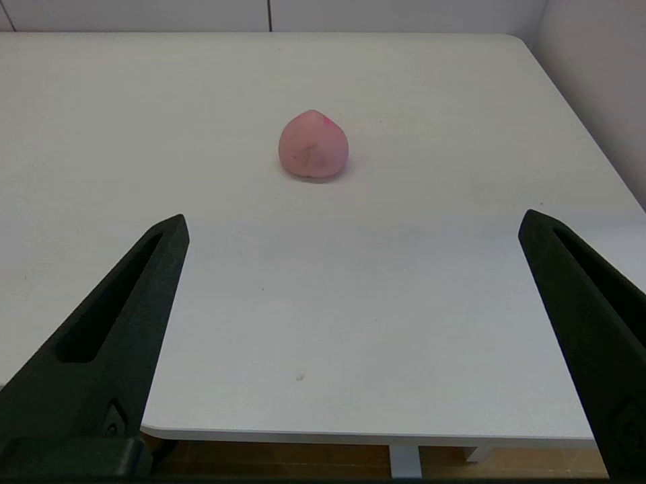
From where the picture was taken, pixel (404, 81) is about 0.524 m away.
The nearer to the camera, of pixel (313, 118) and pixel (519, 349), is pixel (519, 349).
The depth of pixel (365, 193) is 0.379 m.
The z-distance from the camera to pixel (329, 392) is 0.252 m.
The z-distance from the camera to pixel (221, 181) is 0.392 m.
A straight line from pixel (519, 349) to pixel (221, 181) would be 0.275 m long.
Seen from the camera, pixel (523, 308) lies at a depth of 0.293 m.
distance from pixel (313, 118) to pixel (365, 193) is roughly 0.080 m
